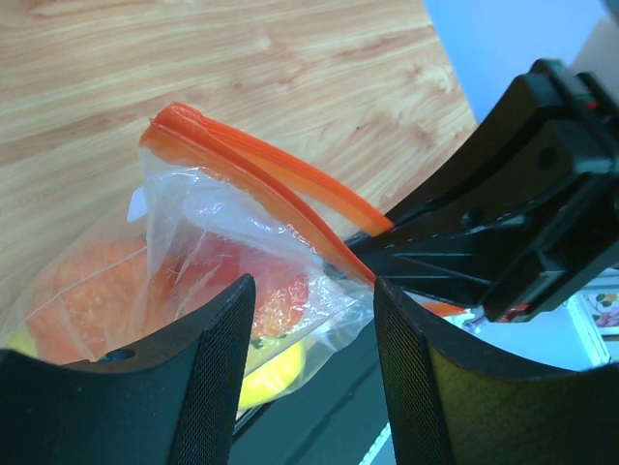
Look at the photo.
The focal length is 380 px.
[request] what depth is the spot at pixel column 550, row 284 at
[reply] 15.6 cm
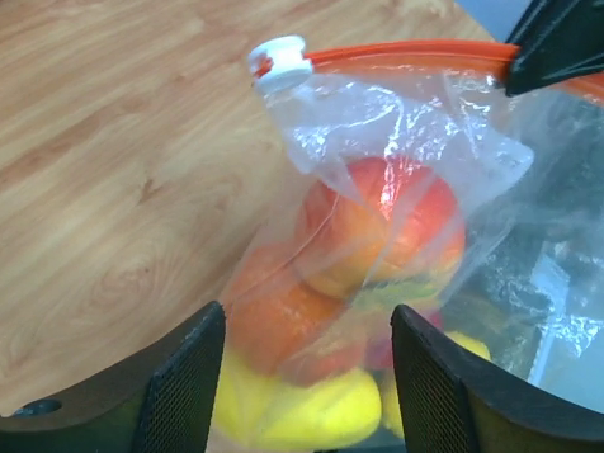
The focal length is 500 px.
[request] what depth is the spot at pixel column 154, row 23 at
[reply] 42.5 cm
